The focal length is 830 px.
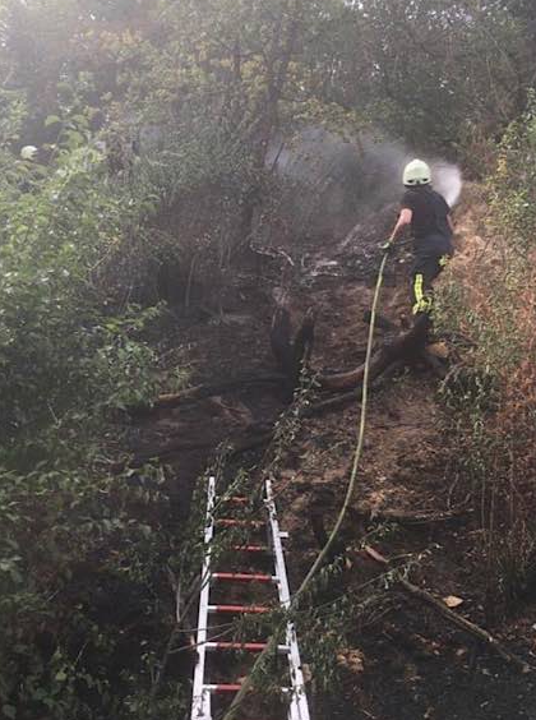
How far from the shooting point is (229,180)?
797cm

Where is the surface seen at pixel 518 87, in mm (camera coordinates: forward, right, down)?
(9956, 2965, -3218)

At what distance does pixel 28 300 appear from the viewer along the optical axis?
3.26 m

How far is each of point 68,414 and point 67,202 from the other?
898 mm

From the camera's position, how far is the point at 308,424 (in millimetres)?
6049

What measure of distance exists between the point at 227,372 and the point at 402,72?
17.9 feet

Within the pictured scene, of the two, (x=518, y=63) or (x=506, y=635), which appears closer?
(x=506, y=635)

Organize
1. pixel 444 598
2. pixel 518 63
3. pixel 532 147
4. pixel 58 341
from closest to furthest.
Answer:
pixel 58 341
pixel 444 598
pixel 532 147
pixel 518 63

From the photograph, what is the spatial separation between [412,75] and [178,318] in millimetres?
4770

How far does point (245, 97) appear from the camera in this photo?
29.5 feet

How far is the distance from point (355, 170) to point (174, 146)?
13.0ft

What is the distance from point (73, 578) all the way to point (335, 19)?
7.15 meters

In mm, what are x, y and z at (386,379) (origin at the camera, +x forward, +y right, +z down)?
(6446, 918, 156)

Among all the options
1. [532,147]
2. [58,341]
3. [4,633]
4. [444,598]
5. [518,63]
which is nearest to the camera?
[4,633]

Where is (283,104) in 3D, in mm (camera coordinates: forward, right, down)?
(9364, 177, -2856)

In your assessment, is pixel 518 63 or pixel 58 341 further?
pixel 518 63

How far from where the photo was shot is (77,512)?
128 inches

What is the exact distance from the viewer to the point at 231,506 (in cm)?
461

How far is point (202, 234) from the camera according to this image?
805cm

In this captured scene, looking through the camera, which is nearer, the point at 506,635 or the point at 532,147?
the point at 506,635

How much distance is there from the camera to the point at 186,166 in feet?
25.0

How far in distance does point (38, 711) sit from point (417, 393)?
3.65 metres

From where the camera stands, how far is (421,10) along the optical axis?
34.2ft
